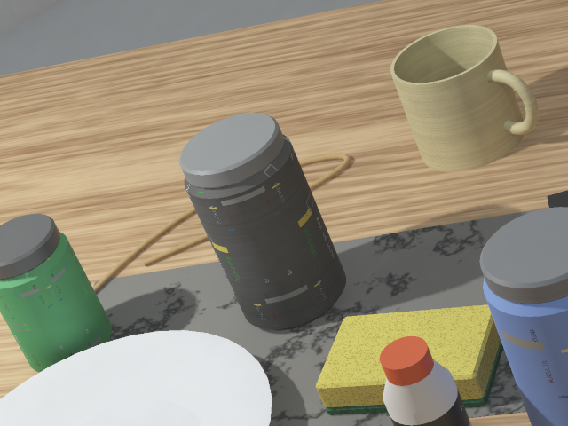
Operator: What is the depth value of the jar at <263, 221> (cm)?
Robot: 111 cm.
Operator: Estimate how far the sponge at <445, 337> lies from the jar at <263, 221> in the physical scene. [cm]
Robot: 16 cm.
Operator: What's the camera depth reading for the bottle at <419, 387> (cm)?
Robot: 94 cm.
